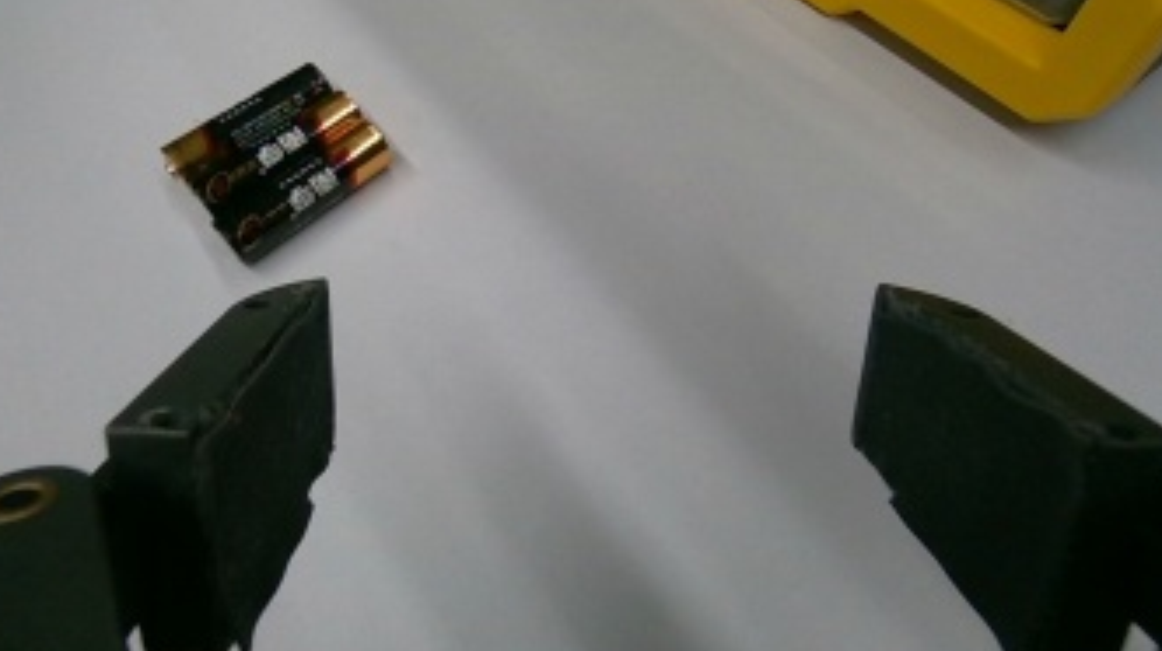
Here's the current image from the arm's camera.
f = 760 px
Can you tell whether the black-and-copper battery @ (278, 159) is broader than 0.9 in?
Yes.
